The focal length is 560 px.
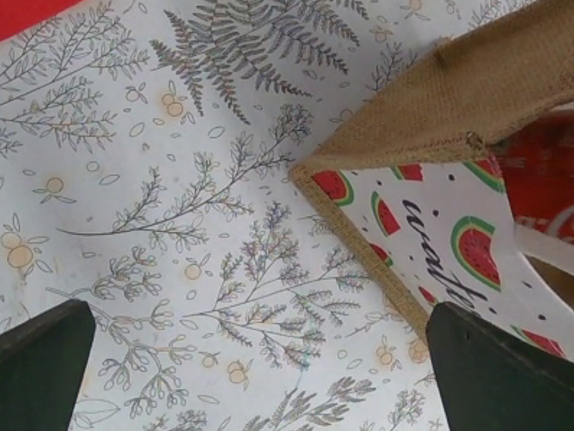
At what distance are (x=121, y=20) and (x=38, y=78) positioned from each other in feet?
0.181

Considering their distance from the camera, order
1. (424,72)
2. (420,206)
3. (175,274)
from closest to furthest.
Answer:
(420,206) < (175,274) < (424,72)

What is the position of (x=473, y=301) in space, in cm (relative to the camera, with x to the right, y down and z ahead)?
(9.0, 4.2, 27.2)

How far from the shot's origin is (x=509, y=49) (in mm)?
293

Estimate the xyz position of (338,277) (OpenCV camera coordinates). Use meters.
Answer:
(0.032, 0.039, 0.355)

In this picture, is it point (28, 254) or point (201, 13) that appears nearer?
point (28, 254)

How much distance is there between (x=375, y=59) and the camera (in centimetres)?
36.1

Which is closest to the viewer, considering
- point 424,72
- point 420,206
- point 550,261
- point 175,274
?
point 550,261

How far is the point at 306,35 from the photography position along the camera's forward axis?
34.5 centimetres

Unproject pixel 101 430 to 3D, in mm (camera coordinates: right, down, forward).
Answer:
(-105, 122, 309)

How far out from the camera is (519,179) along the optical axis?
0.827 ft

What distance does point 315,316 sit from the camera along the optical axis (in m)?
0.351

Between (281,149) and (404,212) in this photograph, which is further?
(281,149)

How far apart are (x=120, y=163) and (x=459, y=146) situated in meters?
0.187

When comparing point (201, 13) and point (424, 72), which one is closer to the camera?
point (201, 13)

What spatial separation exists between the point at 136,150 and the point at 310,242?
0.118 meters

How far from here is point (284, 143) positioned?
0.342 metres

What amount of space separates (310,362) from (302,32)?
0.203m

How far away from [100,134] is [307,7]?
14.6cm

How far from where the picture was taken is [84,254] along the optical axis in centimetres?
30.5

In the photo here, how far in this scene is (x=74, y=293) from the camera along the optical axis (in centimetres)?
30.4

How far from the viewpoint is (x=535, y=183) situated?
0.801ft

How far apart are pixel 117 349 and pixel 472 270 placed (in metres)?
0.195
